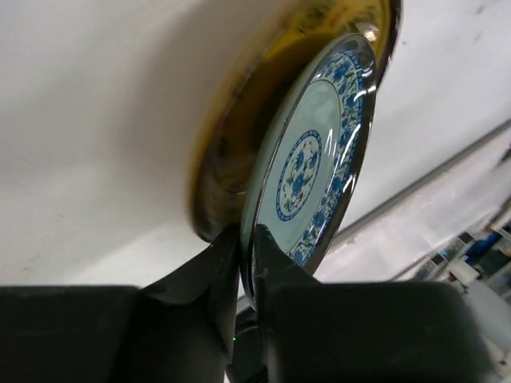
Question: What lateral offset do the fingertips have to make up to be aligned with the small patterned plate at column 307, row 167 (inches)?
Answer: right: 1.4 in

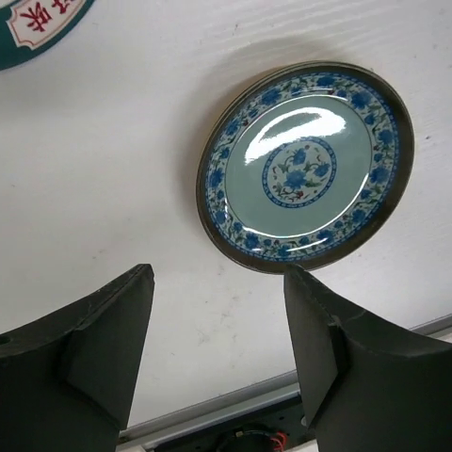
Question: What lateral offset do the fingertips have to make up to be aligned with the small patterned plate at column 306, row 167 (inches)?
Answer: right: 2.3 in

